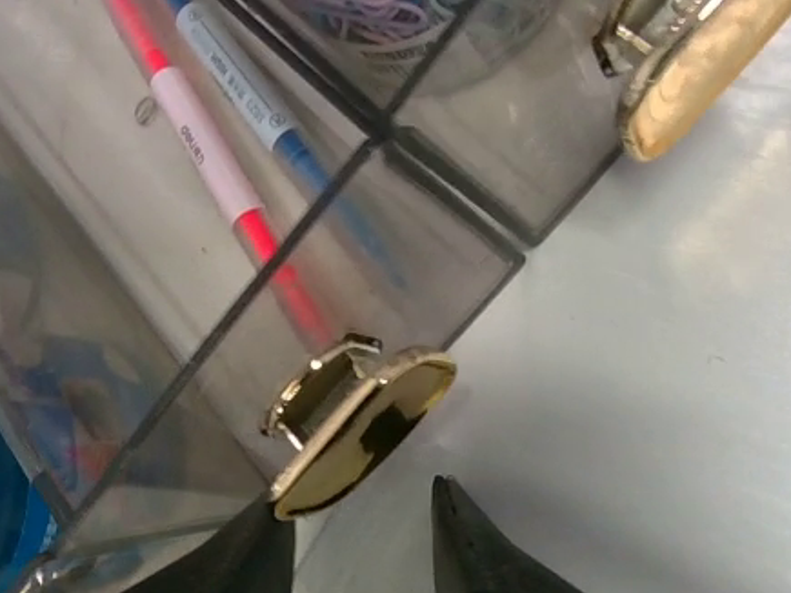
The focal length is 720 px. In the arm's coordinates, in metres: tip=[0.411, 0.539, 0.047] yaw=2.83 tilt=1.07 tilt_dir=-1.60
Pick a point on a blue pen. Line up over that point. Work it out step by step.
Blue pen: at (237, 77)
Spot straight below the gripper: (386, 497)
Gap right in the image ≈ -0.031 m
Gap up in the image ≈ 0.099 m
Image right, in the arm's axes = (cos(yaw), sin(yaw)) = (cos(2.83), sin(2.83)) = (-0.952, 0.307)
Image up, in the arm's axes = (-sin(yaw), cos(yaw)) = (-0.307, -0.952)
Move = gap right × image right + gap up × image up = -0.031 × (-0.952, 0.307) + 0.099 × (-0.307, -0.952) = (-0.001, -0.104) m
Goal = tip + move = (0.411, 0.539) + (-0.001, -0.104) = (0.410, 0.435) m
Distance to move = √((-0.001)² + (-0.104)²) = 0.104 m
Lined up to begin with (within 0.02 m)? 0.104 ≥ 0.02, so no
